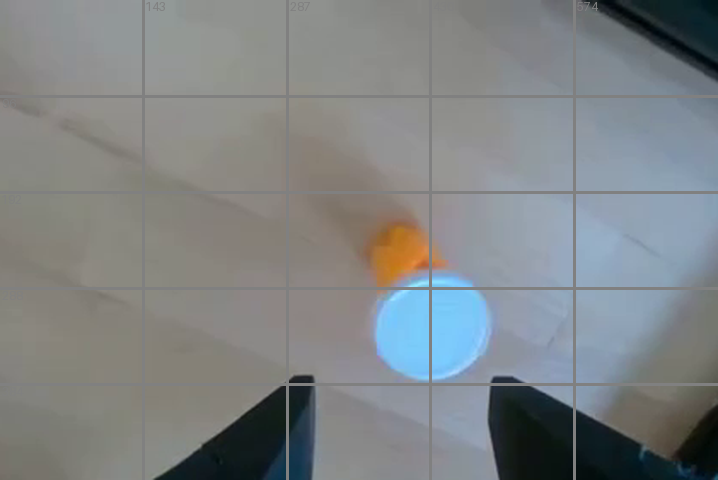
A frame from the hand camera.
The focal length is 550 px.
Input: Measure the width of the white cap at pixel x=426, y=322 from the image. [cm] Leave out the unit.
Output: 2.8
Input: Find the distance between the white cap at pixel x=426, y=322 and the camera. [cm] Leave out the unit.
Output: 13.1
